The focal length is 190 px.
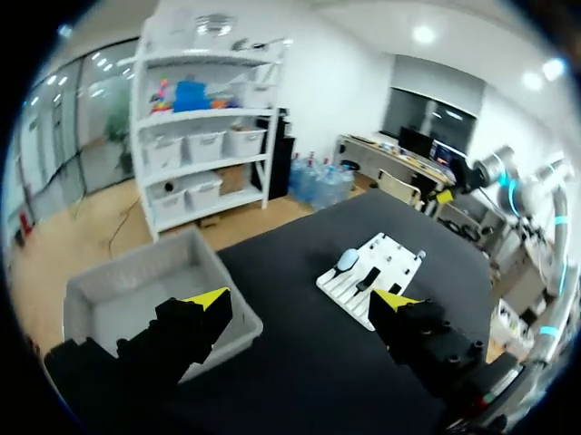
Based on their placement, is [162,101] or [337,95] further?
[337,95]

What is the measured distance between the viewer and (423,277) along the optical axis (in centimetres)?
41.5

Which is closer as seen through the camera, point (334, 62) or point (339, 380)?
point (339, 380)

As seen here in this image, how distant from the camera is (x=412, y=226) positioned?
637mm

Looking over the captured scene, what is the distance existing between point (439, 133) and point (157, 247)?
337.8 cm

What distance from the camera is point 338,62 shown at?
1.85m

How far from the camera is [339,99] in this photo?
2234mm

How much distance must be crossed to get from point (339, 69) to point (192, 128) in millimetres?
1984

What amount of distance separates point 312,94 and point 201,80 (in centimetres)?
133.4

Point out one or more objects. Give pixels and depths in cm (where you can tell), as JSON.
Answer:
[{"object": "box", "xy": [127, 307]}, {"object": "case", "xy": [346, 261], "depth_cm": 37.3}]

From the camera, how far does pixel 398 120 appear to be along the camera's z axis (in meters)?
2.59

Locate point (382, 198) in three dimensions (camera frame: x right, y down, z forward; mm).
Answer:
(371, -100, 793)

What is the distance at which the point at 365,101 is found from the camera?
2549mm

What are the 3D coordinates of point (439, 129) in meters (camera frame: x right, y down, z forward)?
(2.177, -1.432, 2.111)

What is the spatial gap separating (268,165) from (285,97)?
2.844ft

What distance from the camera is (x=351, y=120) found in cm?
262.3

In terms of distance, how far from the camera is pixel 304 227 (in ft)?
1.74

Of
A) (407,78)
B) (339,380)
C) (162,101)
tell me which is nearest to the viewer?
(339,380)
